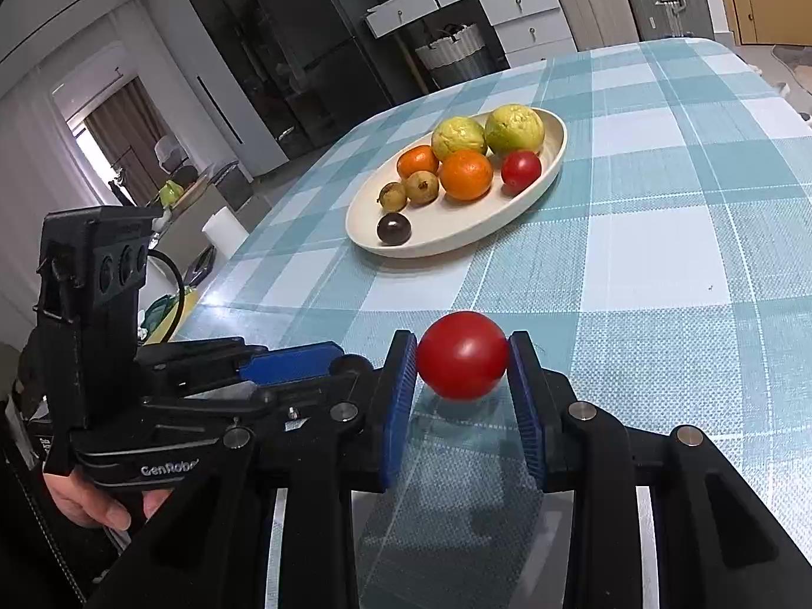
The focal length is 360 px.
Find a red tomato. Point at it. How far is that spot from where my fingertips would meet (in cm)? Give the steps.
Where the fingertips would meet: pixel (463, 355), depth ≈ 12.9 cm
Red tomato: pixel (461, 352), depth ≈ 11.3 cm
Ahead = object depth - fingertip depth = 11.3 - 12.9 = -1.6 cm
Right of the fingertips ≈ -0.1 cm
Down from the fingertips ≈ -0.6 cm
Distance = √(ahead² + right² + down²) = √((-1.6)² + (-0.1)² + (-0.6)²) = 1.7 cm
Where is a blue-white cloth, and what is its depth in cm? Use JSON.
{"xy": [704, 272], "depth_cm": 15.4}
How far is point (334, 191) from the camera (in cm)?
45.4
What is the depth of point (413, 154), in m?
0.325
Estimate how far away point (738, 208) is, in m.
0.168
